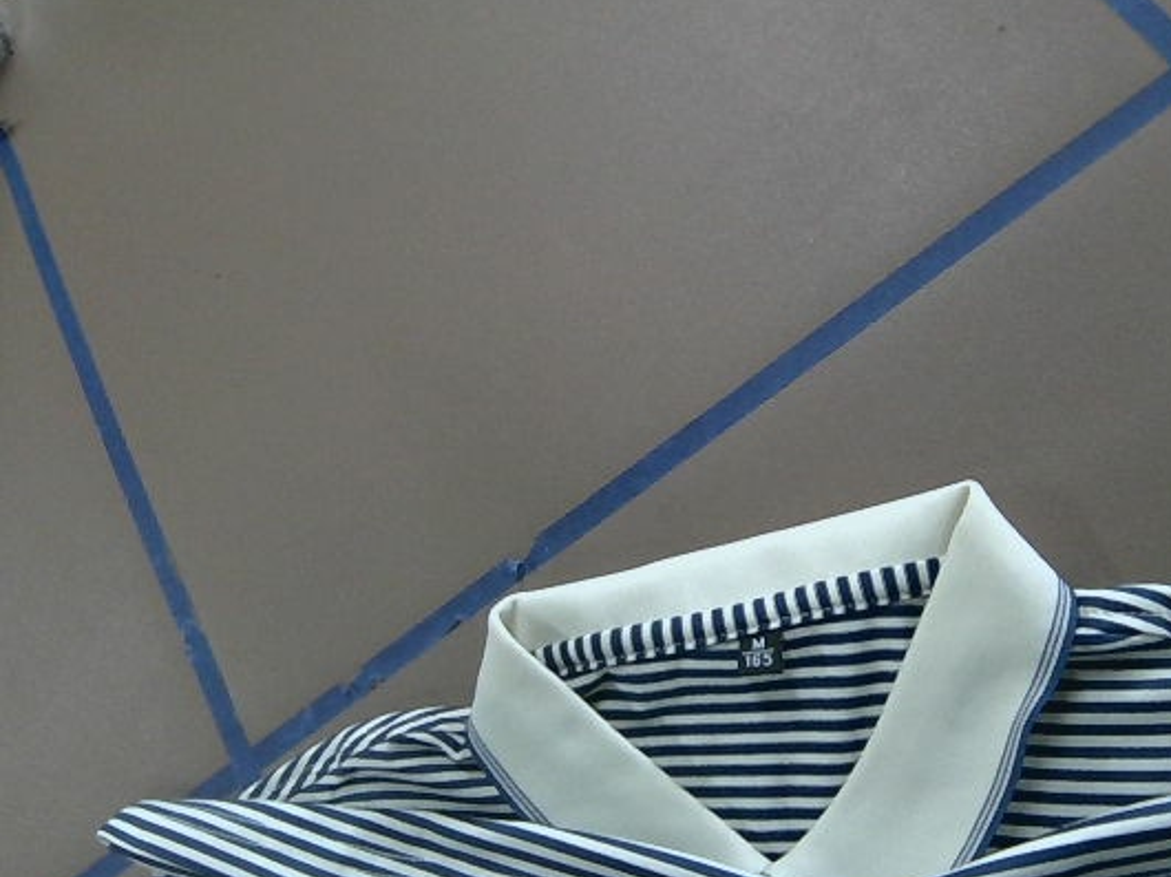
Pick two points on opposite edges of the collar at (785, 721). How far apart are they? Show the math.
Real size ≈ 16.2 cm
Edge pixels: (508, 791), (1061, 652)
Apparent size = √((1061 - 508)² + (791 - 652)²) = 570 px
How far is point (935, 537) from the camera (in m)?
0.29
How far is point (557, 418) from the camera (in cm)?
35.8
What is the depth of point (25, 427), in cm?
44.4
